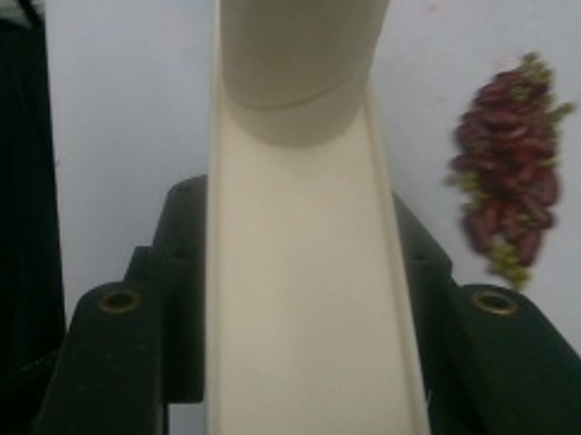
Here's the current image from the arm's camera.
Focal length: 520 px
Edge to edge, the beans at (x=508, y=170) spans 1.6 inches.
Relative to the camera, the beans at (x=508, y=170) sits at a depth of 7.7 inches.
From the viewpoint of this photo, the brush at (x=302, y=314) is 3.0 inches away.
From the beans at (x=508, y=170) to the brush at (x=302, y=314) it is 6.1 inches.
